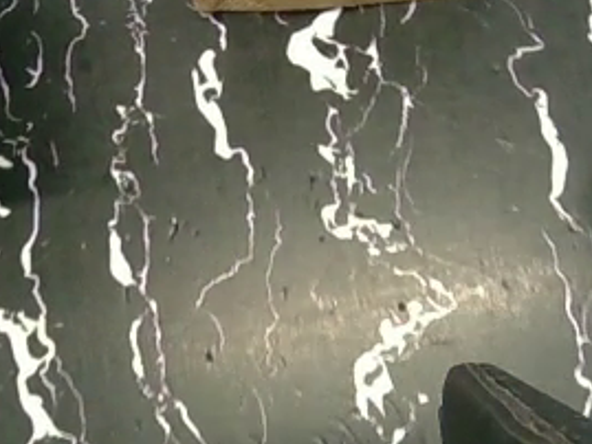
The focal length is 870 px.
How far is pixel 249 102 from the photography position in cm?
39.9

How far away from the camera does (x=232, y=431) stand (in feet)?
1.219

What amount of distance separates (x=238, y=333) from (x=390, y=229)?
0.080m

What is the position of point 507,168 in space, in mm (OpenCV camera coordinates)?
(91, -23, 384)

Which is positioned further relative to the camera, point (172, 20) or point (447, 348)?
point (172, 20)

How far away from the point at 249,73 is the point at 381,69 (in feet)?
0.196

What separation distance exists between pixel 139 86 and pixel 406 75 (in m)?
0.122

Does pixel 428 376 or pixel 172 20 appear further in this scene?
pixel 172 20

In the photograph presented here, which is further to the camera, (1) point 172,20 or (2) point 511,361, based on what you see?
(1) point 172,20

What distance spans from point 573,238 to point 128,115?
0.205 meters

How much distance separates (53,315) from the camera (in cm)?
38.7

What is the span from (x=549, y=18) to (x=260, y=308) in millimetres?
181

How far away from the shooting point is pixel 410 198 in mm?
385

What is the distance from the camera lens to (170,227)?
15.38 inches

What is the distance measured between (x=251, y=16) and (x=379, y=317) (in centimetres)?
15.0

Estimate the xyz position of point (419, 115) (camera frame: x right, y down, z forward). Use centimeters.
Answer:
(5.4, -4.7, 39.2)

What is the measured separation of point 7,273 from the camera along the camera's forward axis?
392mm

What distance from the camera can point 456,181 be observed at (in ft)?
1.263

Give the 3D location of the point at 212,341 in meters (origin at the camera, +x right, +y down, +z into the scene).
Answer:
(-0.037, 0.053, 0.380)

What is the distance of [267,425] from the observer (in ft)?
1.217

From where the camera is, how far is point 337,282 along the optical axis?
14.98 inches
